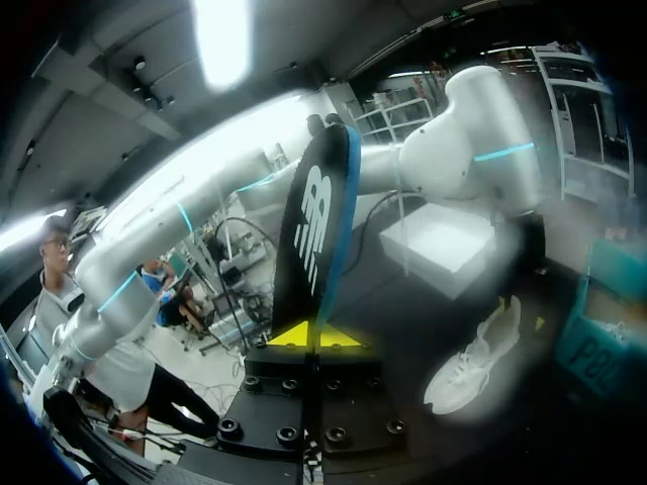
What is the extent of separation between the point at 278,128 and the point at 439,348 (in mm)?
4656

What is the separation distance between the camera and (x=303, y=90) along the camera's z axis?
3.951 metres

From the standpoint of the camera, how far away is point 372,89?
3979 millimetres

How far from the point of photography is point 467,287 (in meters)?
0.505

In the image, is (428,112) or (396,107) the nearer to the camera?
(428,112)

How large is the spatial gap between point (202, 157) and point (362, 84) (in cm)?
405.1

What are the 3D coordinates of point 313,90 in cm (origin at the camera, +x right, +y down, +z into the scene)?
(-7.3, -353.4, 400.6)

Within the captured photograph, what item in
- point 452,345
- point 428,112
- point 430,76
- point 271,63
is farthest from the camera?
point 271,63

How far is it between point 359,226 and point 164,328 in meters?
3.679

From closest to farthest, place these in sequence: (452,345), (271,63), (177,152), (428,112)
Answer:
(452,345) → (428,112) → (271,63) → (177,152)

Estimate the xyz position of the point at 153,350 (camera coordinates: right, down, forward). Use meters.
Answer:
(-2.603, 1.691, 2.325)

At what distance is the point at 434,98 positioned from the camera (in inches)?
88.84

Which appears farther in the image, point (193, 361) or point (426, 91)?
point (426, 91)

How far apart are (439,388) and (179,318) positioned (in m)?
2.371

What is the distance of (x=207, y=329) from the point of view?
1.751m

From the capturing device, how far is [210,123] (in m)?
3.603

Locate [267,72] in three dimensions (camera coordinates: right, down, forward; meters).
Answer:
(-1.056, -3.646, 3.368)

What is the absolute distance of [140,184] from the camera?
11.074 ft

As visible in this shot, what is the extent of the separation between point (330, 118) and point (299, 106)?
2.419 ft

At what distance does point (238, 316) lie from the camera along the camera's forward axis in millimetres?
1775

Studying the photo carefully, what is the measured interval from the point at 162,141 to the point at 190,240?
3472 millimetres

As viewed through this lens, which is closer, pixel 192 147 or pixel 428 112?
pixel 428 112

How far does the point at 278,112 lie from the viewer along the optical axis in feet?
12.950
